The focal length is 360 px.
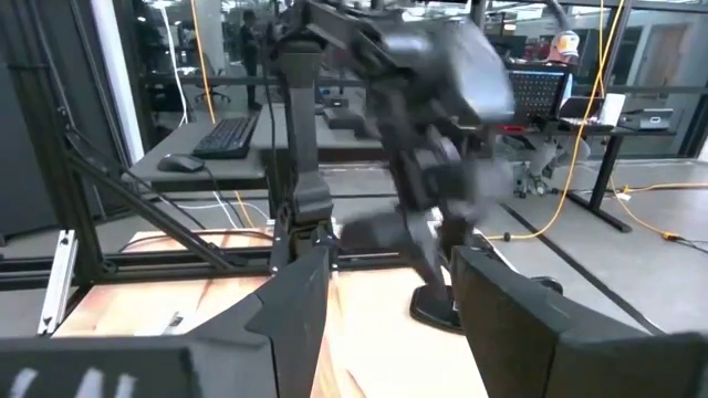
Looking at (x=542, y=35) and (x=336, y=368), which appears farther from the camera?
(x=542, y=35)

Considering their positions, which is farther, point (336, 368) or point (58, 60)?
point (58, 60)

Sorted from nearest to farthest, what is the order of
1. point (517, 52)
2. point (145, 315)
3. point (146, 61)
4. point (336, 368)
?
point (336, 368) → point (145, 315) → point (146, 61) → point (517, 52)

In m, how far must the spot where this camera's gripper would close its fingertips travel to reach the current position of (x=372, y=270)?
0.590

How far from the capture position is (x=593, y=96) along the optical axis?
2467mm

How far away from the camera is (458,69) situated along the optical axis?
313 millimetres

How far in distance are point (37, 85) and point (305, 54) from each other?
36.1 cm

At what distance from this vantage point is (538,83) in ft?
7.289

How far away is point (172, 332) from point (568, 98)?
273.7cm

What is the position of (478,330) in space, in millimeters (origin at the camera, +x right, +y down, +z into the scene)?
(28, 32, 87)

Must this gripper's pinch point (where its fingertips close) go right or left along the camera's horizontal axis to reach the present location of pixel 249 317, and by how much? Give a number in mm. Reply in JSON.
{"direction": "left", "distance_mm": 30}

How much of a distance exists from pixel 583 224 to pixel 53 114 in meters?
3.190

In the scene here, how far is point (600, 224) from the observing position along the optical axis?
111.18 inches

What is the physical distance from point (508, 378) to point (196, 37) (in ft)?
12.530

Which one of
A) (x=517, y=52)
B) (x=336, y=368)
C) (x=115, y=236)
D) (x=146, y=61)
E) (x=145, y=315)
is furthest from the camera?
(x=517, y=52)

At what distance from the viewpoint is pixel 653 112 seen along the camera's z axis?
2.447 meters

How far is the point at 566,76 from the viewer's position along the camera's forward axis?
88.32 inches

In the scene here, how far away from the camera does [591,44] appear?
10.856ft

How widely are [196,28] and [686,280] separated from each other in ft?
13.579

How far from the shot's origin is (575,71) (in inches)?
91.45

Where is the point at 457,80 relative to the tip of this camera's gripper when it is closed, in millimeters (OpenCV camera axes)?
(73, -122, 203)

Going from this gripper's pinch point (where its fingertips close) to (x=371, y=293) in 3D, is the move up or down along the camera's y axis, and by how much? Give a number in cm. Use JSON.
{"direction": "down", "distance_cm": 14.5}

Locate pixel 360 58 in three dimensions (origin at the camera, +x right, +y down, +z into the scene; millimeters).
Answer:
(-2, -153, 390)

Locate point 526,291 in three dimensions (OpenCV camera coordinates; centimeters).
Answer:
(3.4, 1.9, 7.4)

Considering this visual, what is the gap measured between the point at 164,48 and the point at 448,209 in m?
3.674

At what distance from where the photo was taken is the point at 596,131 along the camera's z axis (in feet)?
8.083

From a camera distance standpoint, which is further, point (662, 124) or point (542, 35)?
point (542, 35)
